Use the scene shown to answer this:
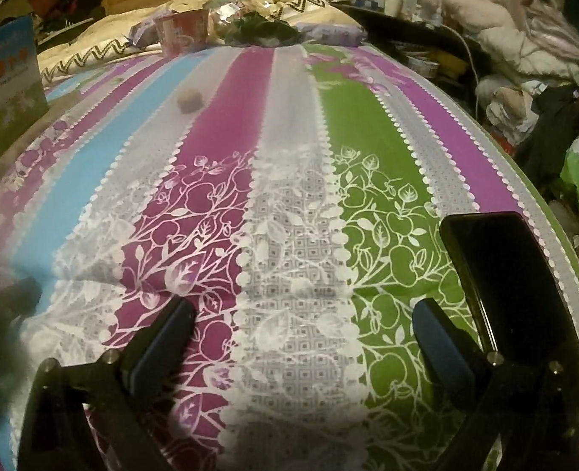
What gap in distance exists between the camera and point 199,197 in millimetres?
143

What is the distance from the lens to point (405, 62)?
0.872m

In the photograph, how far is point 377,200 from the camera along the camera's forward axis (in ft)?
0.461

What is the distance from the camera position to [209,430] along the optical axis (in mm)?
70

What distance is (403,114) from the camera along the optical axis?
211mm

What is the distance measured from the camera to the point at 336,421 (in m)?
0.076

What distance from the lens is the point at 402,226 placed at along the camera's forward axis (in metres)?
0.130

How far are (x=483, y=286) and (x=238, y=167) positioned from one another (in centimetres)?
15.7

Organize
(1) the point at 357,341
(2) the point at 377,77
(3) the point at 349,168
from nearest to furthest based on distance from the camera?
(1) the point at 357,341, (3) the point at 349,168, (2) the point at 377,77

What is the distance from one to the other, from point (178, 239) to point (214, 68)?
1.024ft

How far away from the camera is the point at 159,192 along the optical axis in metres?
0.147

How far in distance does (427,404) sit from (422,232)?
0.287ft

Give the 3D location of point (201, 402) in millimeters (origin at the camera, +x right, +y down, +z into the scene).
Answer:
(-33, 62, 78)

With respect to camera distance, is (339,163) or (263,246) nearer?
(263,246)

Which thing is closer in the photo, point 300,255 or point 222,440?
point 222,440

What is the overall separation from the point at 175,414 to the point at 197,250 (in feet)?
0.250

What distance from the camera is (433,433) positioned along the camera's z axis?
6.8 centimetres

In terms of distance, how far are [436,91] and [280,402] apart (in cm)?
37.5

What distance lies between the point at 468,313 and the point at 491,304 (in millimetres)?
13

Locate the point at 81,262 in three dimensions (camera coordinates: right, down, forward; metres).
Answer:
(-0.118, 0.016, 0.112)

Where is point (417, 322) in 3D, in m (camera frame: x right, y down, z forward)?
(0.053, 0.037, 0.096)

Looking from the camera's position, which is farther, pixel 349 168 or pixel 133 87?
pixel 133 87

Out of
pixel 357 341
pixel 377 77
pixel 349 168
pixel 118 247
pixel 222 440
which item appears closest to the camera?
pixel 222 440
